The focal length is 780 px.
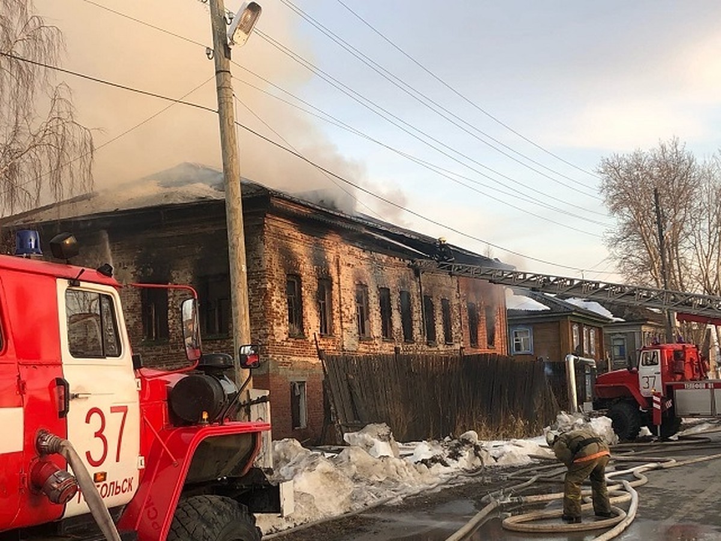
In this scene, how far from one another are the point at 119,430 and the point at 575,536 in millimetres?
5464

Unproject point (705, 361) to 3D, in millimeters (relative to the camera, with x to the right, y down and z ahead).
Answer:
(9631, 2544, 21906)

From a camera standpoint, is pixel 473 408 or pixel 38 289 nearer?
pixel 38 289

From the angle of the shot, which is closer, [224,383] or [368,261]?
[224,383]

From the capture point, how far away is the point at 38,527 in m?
4.21

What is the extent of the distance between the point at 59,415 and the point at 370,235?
17.6m

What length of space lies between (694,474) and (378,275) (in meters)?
11.7

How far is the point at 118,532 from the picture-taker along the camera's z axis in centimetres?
438

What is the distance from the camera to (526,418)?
71.9 ft

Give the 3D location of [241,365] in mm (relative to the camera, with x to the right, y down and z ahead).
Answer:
(-811, 648, 5332)

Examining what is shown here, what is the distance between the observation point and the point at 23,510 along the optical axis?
3.91 m

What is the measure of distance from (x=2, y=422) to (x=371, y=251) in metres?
19.0

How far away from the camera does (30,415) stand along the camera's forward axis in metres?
3.98

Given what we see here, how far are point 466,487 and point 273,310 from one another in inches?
265

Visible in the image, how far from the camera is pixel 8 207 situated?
1184 cm

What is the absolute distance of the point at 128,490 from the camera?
461 cm

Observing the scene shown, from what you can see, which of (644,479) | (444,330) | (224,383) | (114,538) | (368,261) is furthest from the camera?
(444,330)

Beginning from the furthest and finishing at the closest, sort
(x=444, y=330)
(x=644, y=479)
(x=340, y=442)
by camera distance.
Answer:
(x=444, y=330) > (x=340, y=442) > (x=644, y=479)

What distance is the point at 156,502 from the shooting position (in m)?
4.63

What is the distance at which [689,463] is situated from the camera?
45.9 feet

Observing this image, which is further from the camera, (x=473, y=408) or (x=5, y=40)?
(x=473, y=408)

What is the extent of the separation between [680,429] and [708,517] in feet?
47.5

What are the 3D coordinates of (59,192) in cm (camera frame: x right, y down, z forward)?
(-478, -124, 1242)
